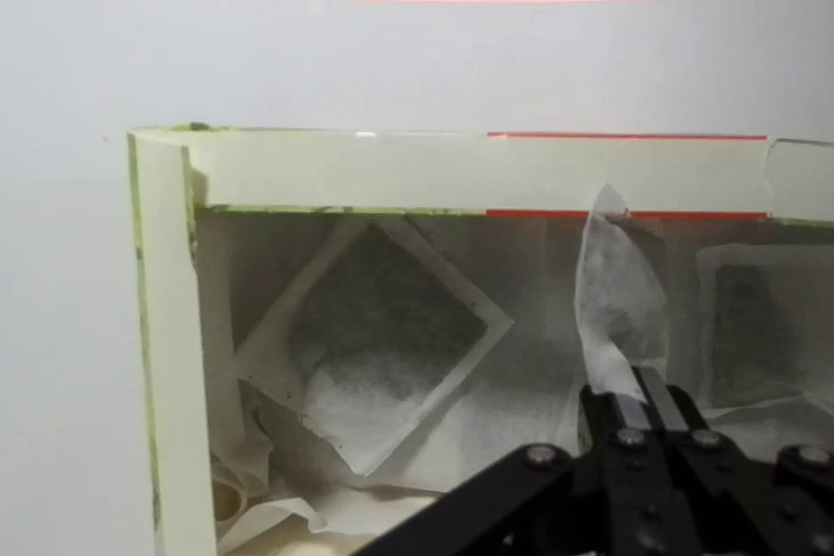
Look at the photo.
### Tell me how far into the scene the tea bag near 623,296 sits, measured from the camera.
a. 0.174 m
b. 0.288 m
a

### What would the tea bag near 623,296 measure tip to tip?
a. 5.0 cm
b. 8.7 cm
a

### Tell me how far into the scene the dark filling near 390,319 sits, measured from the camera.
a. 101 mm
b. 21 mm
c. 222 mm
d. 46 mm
c

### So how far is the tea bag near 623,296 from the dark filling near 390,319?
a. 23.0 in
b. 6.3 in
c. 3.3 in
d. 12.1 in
c

